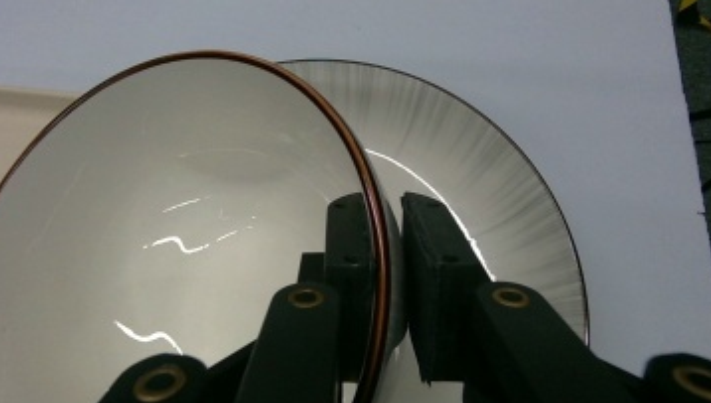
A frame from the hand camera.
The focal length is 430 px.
point (620, 26) z distance from camera: 0.202 m
more distant: point (547, 74) or the grey-streaked plate at pixel (481, 151): point (547, 74)
line length the grey-streaked plate at pixel (481, 151) to point (461, 294): 0.095 m
d(point (618, 106), point (586, 18)): 0.050 m
closest to lens, point (638, 340) or point (461, 294): point (461, 294)
distance from camera to point (10, 6): 0.248 m
